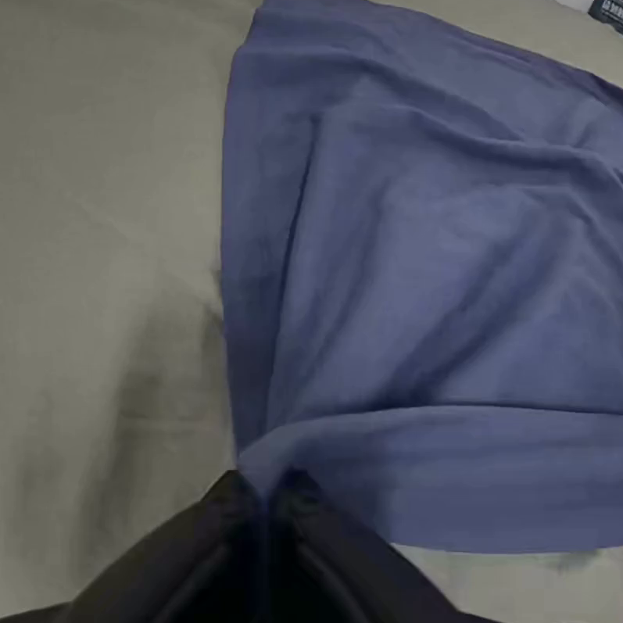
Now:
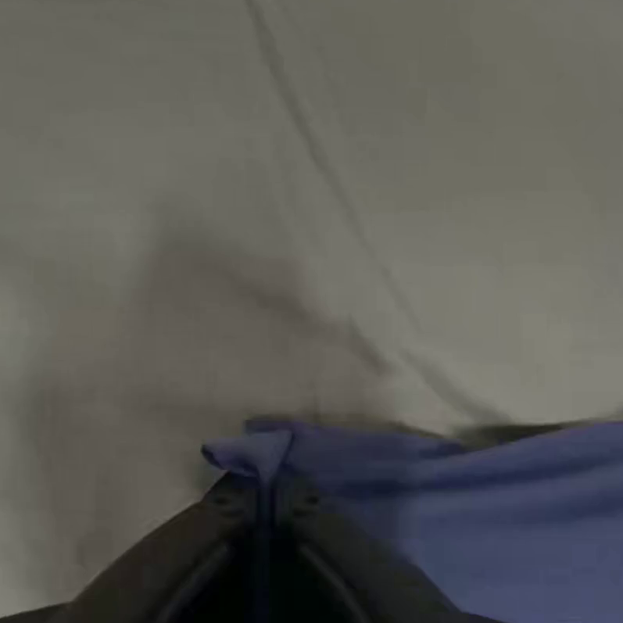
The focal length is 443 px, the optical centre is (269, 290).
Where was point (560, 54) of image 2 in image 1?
[463, 11]
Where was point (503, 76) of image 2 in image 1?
[416, 10]
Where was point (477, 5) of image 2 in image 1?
out of view
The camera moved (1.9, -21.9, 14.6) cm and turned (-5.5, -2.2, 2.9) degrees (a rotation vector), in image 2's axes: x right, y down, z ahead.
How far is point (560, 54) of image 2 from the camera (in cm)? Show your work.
Same point in image 1: (463, 11)
Lens distortion: too large to triangulate
Depth ≈ 25.4 cm
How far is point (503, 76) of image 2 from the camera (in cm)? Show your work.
Same point in image 1: (416, 10)
Lens distortion: too large to triangulate
Depth ≈ 21.6 cm
